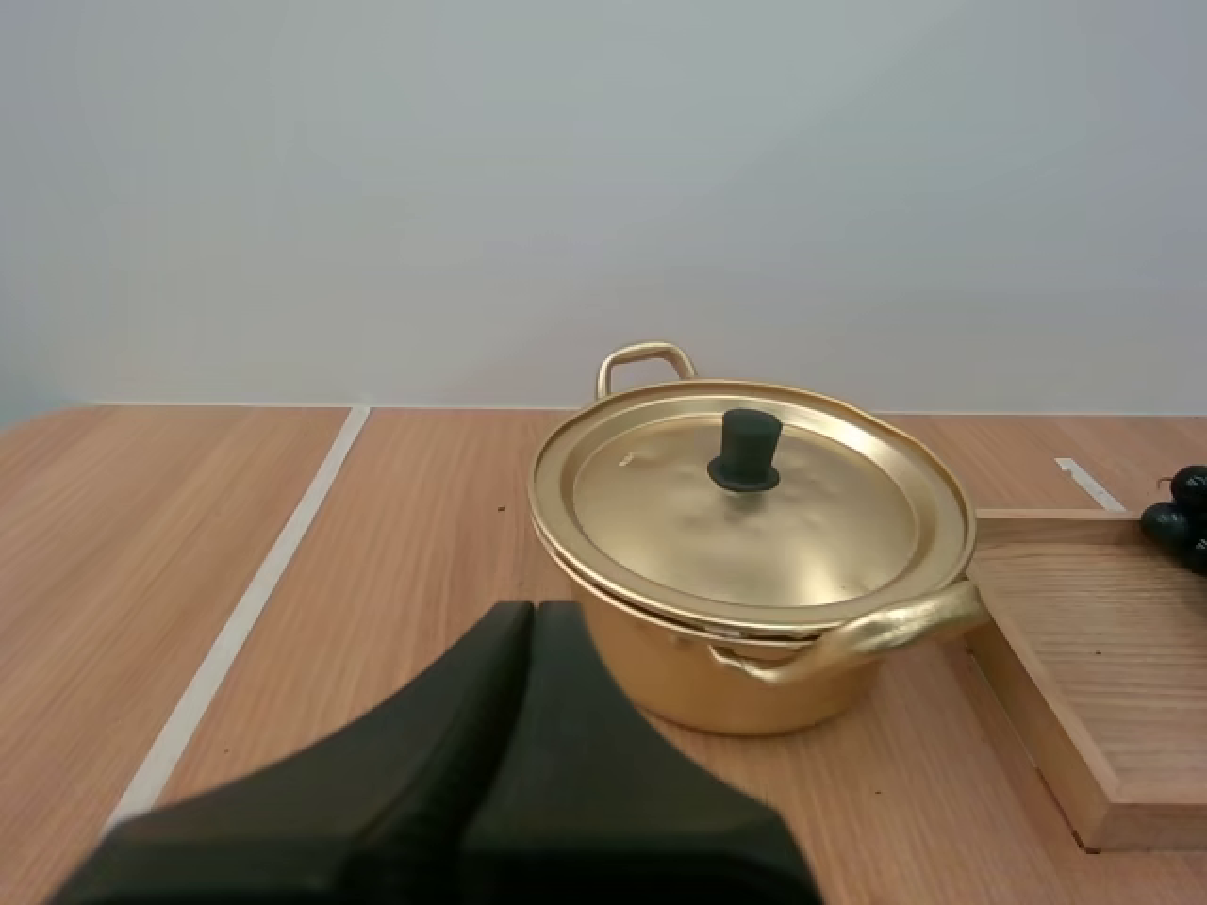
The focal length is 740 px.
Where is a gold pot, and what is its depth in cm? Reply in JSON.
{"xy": [757, 538], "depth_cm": 25.7}
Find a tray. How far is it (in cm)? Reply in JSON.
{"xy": [1091, 651], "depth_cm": 30.1}
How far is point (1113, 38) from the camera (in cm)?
38.8
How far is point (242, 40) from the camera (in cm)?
38.1
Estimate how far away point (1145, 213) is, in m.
0.436
